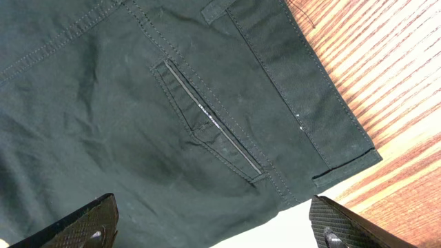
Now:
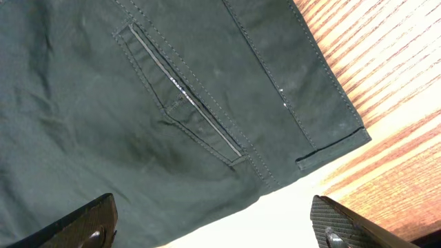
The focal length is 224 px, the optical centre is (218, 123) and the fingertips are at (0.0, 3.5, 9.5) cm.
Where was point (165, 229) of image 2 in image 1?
[188, 242]
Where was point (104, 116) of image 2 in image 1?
[138, 137]
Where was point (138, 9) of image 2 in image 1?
[172, 48]
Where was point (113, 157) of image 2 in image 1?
[145, 174]
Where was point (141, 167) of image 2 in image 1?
[170, 183]
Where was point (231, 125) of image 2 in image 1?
[252, 146]
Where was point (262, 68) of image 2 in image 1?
[280, 96]
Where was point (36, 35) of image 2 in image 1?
[86, 70]
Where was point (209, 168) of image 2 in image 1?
[231, 184]
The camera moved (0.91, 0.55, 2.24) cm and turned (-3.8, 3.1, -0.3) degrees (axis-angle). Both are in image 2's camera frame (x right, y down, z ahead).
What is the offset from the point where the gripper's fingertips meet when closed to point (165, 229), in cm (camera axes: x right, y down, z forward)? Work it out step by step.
Match in image 1: (188, 242)
Lens distortion: small, but the point shifts too little to triangulate reliably
Depth ≈ 24.3 cm
Right of the camera = (x - centre x) · depth / focal length = (165 - 218) · 24.3 / 224 = -5.7 cm
Down from the camera = (y - centre y) · depth / focal length = (229 - 123) · 24.3 / 224 = 11.5 cm
From the fingertips = (right, down, depth) - fingertips = (-5.7, 11.5, 24.3) - (0.0, 3.5, 9.5) = (-5.7, 8.0, 14.8) cm
Would closing now pinch that exact spot? no
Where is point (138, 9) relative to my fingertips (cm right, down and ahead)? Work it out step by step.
Match in image 1: (172, 48)
Lens distortion: small
Without the rotation = (172, 48) rotated by (3.8, -3.1, 0.3) degrees = (158, 30)
Shift in y = 30 - 9 = 21 px
Pixels from centre = 30 - 123 = -93 px
Depth = (focal length · move down - pixels from centre · move ahead) / shift = (224 · 0.55 - (-93) · 2.24) / 21 = (123.2 - (-208.32)) / 21 = 331.52 / 21 = 15.8 cm
Right of the camera = (x - centre x) · depth / focal length = (138 - 218) · 15.8 / 224 = -5.6 cm
Down from the camera = (y - centre y) · depth / focal length = (9 - 123) · 15.8 / 224 = -8.0 cm
From the fingertips = (right, down, depth) - fingertips = (-5.6, -8.0, 15.8) - (0.0, 3.5, 9.5) = (-5.6, -11.5, 6.3) cm
Would closing now pinch that exact spot? no
